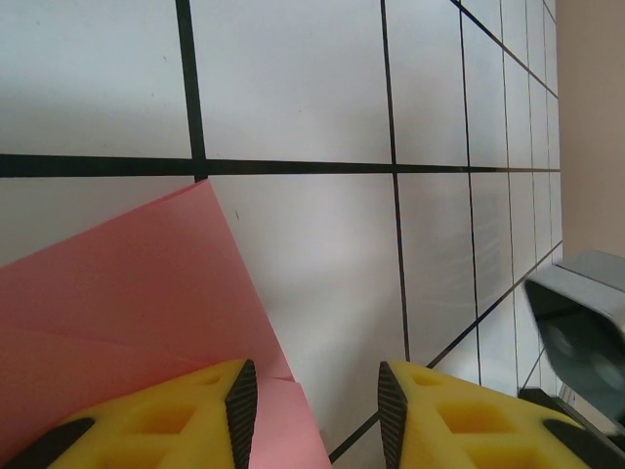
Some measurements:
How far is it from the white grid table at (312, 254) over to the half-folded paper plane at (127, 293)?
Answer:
Between the white grid table at (312, 254) and the half-folded paper plane at (127, 293), the distance is 63 millimeters.
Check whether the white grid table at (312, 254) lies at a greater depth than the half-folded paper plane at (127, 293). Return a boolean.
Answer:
true
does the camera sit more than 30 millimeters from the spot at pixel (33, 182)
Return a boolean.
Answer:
true
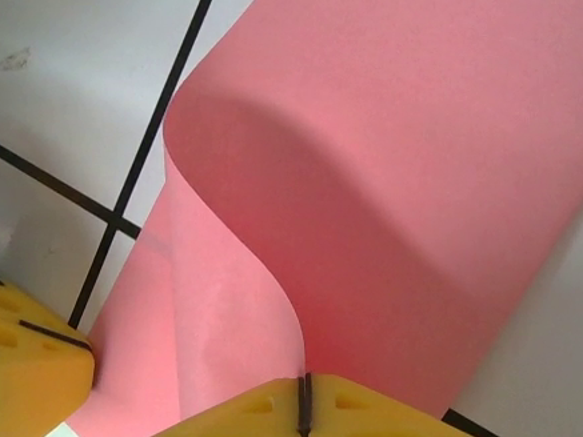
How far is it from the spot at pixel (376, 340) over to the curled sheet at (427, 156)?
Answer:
Between the spot at pixel (376, 340) and the curled sheet at (427, 156), the distance is 43 millimeters.
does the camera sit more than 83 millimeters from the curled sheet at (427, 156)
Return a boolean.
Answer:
true
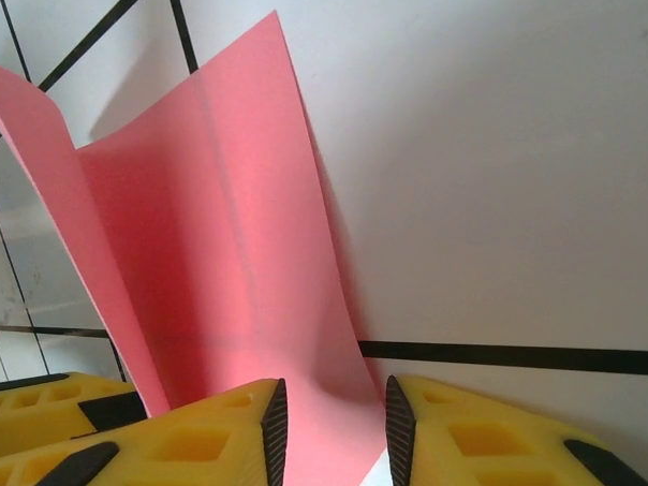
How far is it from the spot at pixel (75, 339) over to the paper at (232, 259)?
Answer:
Between the spot at pixel (75, 339) and the paper at (232, 259), the distance is 138 millimeters.
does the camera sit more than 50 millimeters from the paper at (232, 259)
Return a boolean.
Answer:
true
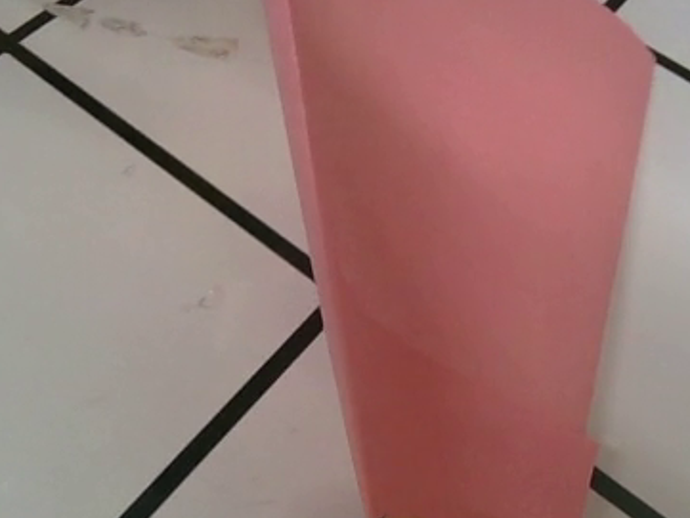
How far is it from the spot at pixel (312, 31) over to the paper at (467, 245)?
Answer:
Between the spot at pixel (312, 31) and the paper at (467, 245), the distance is 59 millimeters.
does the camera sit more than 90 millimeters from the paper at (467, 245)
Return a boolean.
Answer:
true
